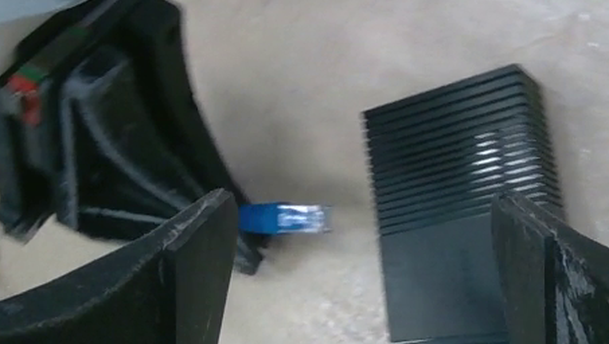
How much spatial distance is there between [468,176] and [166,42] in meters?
0.12

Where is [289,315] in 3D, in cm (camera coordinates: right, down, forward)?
(-0.6, 6.4, 27.0)

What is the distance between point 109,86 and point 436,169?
113 mm

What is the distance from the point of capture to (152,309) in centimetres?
11.9

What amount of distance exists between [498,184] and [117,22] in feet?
0.46

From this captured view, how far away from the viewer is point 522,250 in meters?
0.14

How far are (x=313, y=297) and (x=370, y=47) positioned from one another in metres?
0.12

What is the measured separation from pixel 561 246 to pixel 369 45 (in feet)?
0.56

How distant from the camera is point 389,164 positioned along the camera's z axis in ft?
0.72

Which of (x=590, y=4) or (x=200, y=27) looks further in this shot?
(x=200, y=27)

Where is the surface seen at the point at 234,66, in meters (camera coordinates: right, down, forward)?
(-0.037, -0.057, 0.320)

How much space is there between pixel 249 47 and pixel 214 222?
7.21 inches

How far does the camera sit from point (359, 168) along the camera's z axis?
0.26 meters

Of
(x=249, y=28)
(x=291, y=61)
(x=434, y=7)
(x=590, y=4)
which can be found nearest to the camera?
(x=590, y=4)

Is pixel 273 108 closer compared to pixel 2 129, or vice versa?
pixel 2 129

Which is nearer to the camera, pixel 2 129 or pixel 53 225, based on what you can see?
pixel 2 129

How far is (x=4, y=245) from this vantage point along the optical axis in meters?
0.42

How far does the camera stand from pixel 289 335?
268mm

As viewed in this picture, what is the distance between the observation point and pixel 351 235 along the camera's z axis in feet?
0.84

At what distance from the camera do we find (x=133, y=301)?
0.358 feet

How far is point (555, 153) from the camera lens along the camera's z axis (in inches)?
8.22

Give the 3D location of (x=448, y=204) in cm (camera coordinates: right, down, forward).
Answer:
(5.1, 1.2, 20.4)

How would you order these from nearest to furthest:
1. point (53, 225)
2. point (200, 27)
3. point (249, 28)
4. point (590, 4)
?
point (590, 4) < point (249, 28) < point (200, 27) < point (53, 225)
